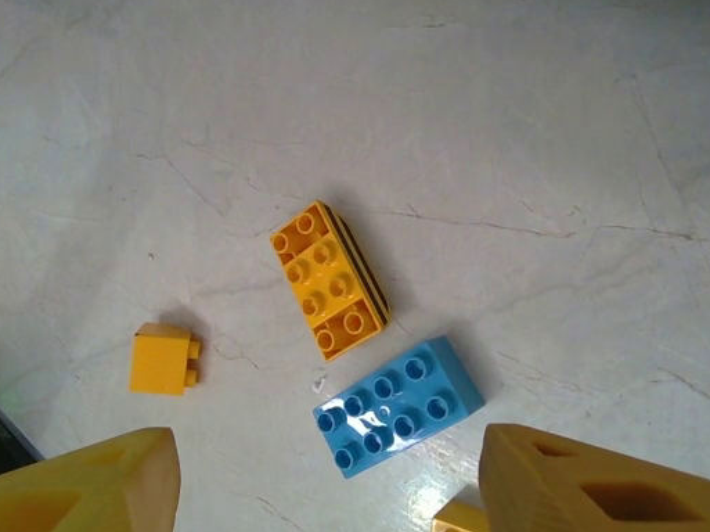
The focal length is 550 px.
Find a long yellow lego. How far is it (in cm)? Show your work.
Pixel: (330, 280)
Edges: (301, 212), (360, 342)
Apparent size = √((360 − 301)² + (342 − 212)²) = 143 px
Actual size ≈ 6.2 cm
Distance from the camera = focal length × actual size ÷ apparent size = 550 × 6.2 ÷ 143 = 23.8 cm
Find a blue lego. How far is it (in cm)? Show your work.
Pixel: (397, 405)
Edges: (330, 447), (464, 367)
Apparent size = √((464 − 330)² + (447 − 367)²) = 156 px
Actual size ≈ 6.6 cm
Distance from the camera = focal length × actual size ÷ apparent size = 550 × 6.6 ÷ 156 = 23.3 cm
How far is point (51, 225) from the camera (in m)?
0.390
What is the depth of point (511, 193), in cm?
20.9
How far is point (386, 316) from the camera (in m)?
0.226
